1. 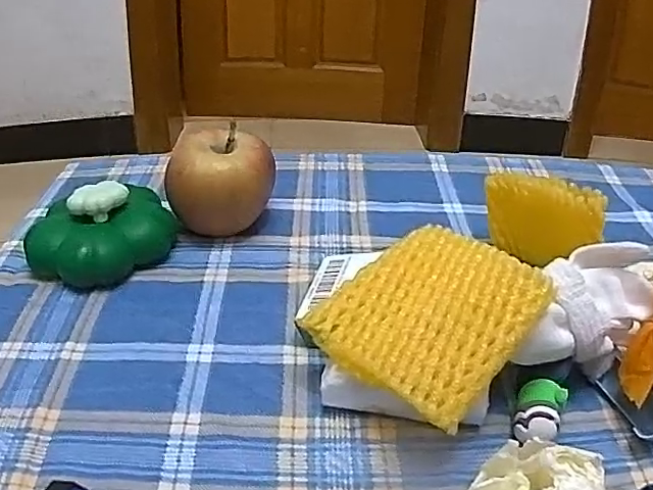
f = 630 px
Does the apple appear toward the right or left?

left

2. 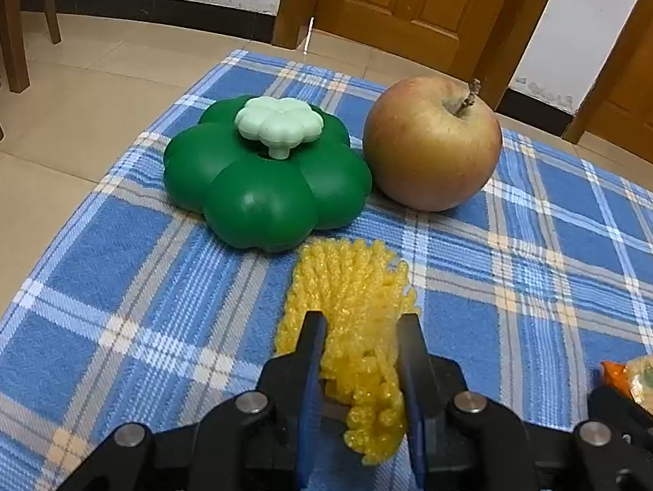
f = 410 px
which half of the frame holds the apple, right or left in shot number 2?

right

